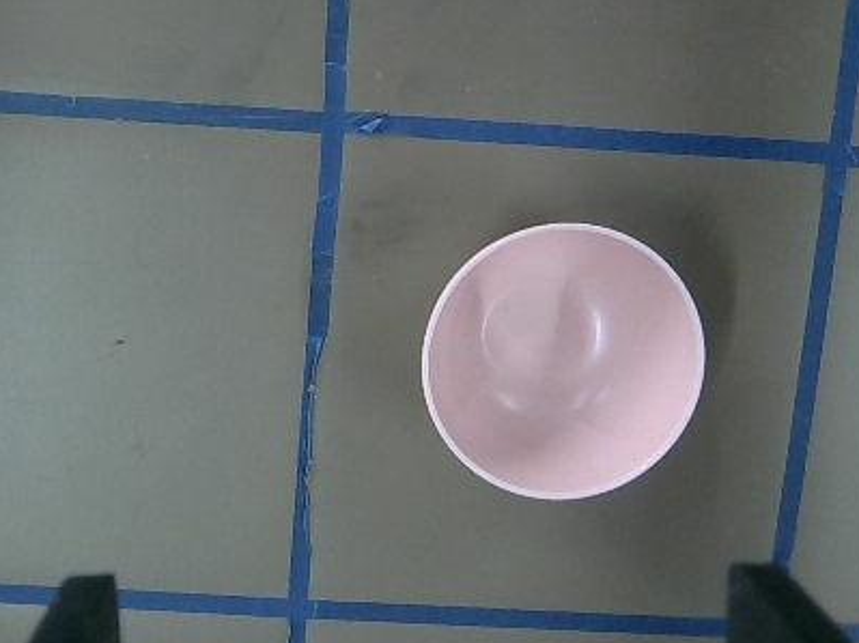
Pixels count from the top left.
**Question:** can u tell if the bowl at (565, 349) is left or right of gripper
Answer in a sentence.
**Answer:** With respect to the fingers, the bowl at (565, 349) is located on the right.

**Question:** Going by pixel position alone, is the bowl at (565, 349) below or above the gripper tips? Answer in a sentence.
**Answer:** The bowl at (565, 349) appears above the gripper tips in the picture.

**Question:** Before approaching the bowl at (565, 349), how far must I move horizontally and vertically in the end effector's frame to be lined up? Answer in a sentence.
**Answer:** To line the gripper up with the bowl at (565, 349) in its own frame, it should move 90 mm to the right and 29 mm down.

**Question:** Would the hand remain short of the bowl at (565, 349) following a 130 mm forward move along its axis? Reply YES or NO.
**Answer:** YES

